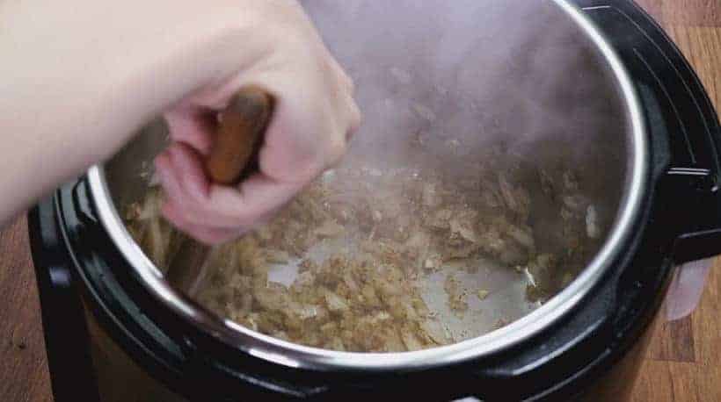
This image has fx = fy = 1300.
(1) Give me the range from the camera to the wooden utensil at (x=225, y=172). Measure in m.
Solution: 0.672 meters
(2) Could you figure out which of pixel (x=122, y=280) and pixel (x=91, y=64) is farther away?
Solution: pixel (x=122, y=280)
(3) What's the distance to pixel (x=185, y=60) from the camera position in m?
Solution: 0.638 meters
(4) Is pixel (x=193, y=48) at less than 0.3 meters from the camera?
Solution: no
